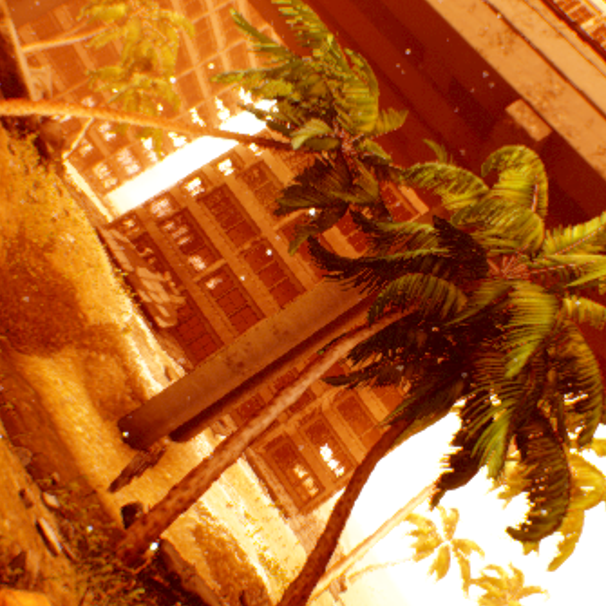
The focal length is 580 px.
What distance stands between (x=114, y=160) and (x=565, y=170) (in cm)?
5210

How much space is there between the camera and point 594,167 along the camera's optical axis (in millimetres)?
18546

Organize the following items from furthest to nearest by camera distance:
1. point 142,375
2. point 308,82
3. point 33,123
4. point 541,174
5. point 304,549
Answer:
point 304,549, point 142,375, point 33,123, point 308,82, point 541,174

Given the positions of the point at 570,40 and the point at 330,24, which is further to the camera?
the point at 330,24

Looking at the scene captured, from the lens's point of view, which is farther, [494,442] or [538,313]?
[538,313]

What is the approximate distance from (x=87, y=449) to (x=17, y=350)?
358 cm

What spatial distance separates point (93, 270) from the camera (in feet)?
75.7

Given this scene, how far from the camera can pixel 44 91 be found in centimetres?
2310

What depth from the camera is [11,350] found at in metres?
16.6

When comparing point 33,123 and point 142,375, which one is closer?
point 33,123

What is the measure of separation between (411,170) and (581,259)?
12.8 feet

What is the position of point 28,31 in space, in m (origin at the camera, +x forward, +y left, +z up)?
(45.27, 20.72, 20.55)

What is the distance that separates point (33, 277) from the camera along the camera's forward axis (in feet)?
61.7

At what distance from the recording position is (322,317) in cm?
2158

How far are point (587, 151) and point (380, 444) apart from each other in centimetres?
1266

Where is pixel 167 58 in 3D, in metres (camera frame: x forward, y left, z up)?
(34.71, 7.90, 14.36)

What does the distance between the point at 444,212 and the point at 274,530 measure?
16.8 meters

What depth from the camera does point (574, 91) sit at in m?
19.2

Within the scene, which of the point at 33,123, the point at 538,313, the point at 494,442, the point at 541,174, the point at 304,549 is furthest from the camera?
the point at 304,549

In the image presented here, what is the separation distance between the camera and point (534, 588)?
43.2 m

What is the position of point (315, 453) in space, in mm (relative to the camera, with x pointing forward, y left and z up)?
(42817, -1016, -11153)

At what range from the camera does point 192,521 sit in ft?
64.1

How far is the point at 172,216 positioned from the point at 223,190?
3.73 meters
